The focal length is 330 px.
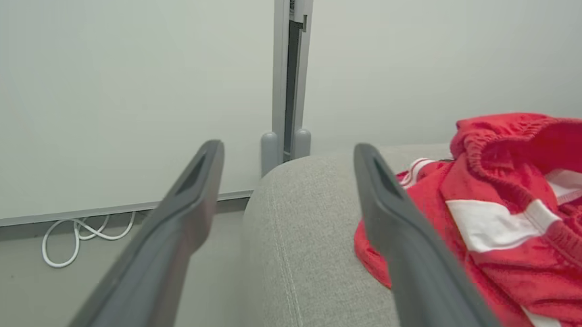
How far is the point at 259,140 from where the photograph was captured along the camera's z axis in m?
0.76

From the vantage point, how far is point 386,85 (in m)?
0.76

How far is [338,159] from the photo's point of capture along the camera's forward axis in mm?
473

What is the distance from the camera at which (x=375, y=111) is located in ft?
2.59

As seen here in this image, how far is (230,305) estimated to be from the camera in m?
0.67

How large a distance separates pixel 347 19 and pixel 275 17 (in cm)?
14.7

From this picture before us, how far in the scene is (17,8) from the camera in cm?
51.0

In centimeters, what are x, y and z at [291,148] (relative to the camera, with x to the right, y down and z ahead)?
(0.0, -3.7, 80.3)

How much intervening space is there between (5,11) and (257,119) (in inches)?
18.95

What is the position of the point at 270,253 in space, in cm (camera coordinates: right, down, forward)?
(-2.2, 9.5, 36.1)

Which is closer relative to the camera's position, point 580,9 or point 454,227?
point 454,227

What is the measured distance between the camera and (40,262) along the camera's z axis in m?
0.72

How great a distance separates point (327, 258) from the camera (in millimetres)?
319

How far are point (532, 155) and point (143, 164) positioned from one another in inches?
27.36

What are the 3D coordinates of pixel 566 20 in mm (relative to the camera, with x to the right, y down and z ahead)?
(669, -345, 754)

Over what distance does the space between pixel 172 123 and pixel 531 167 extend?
0.62 m

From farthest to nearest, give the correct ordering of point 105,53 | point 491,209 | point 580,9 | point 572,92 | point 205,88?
point 572,92, point 580,9, point 205,88, point 105,53, point 491,209

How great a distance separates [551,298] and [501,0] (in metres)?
0.73

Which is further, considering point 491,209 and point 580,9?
point 580,9

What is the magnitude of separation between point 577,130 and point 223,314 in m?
0.62

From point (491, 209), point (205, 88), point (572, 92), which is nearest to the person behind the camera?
point (491, 209)

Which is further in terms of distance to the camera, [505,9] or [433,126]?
[433,126]

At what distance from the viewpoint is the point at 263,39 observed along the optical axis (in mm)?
639
